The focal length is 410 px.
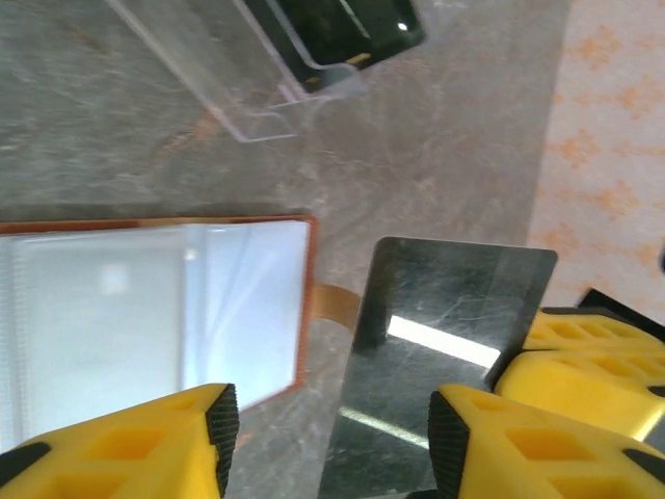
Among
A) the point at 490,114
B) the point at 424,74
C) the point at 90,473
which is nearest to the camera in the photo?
the point at 90,473

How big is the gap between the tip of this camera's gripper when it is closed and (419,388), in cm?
3.1

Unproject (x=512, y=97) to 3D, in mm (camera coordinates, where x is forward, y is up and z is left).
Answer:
(446, 168, -204)

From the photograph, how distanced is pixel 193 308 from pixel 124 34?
0.105 metres

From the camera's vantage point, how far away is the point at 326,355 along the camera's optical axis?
27.4 cm

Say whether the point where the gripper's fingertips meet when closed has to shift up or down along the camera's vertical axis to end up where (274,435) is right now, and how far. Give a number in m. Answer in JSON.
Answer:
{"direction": "down", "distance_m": 0.078}

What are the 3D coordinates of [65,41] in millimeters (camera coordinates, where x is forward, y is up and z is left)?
(128, 66, 83)

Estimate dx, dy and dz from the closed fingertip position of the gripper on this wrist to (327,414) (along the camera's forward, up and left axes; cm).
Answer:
(19.7, -8.2, 0.1)

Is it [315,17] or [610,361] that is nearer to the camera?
[610,361]

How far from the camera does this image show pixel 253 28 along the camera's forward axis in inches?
6.95

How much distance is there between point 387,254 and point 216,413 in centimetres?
5.0

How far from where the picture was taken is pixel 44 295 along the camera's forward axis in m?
0.130

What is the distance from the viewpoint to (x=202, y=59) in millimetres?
164

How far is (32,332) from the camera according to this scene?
0.427 feet

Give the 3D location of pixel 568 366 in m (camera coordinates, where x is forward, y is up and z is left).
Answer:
(0.113, -0.032, -0.068)

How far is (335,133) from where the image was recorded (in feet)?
0.771

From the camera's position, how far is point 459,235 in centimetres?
40.7

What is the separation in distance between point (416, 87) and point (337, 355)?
0.647 feet

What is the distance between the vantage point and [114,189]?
149 millimetres

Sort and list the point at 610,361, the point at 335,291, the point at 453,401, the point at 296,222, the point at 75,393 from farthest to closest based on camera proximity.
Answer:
the point at 335,291 → the point at 296,222 → the point at 75,393 → the point at 610,361 → the point at 453,401

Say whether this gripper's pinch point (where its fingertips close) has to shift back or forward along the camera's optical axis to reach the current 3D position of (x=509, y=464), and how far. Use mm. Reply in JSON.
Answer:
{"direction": "back", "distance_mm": 35}

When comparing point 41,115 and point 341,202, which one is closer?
point 41,115

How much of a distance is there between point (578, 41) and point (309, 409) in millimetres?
649

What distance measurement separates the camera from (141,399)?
16.3cm

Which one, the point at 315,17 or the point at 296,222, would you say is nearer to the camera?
the point at 315,17

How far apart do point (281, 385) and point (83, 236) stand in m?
0.135

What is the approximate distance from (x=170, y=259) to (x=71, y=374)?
0.052 meters
